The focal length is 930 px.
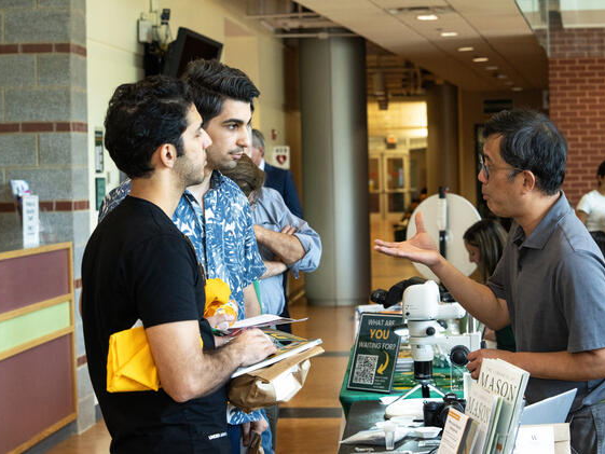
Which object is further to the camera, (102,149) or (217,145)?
(102,149)

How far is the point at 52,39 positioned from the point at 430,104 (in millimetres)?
16284

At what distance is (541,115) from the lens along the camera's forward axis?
2.49 metres

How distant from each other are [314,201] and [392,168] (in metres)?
22.7

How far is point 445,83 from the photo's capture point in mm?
20810

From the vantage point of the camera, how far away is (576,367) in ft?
7.40

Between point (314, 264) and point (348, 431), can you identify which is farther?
point (314, 264)

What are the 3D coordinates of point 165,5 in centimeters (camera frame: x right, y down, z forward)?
(-113, -182, 760)

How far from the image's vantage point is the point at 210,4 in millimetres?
9075

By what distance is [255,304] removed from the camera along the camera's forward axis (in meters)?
2.82

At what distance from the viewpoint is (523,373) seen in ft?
5.46

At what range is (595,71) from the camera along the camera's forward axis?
11.1 m

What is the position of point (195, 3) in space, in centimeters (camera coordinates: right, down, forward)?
(-98, -205, 849)

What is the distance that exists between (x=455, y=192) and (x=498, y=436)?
19.9 m

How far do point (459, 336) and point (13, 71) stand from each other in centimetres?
366

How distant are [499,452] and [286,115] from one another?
11.3 metres

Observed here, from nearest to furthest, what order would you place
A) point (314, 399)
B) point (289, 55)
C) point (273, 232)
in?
point (273, 232) → point (314, 399) → point (289, 55)

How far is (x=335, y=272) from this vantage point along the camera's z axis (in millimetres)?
11916

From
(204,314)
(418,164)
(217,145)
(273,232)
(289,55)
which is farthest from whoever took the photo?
(418,164)

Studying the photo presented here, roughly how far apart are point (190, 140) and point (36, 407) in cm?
382

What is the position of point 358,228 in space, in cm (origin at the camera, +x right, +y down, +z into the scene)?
(73, 1, 1202)

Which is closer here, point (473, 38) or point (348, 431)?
point (348, 431)

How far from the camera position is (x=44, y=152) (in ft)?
19.3
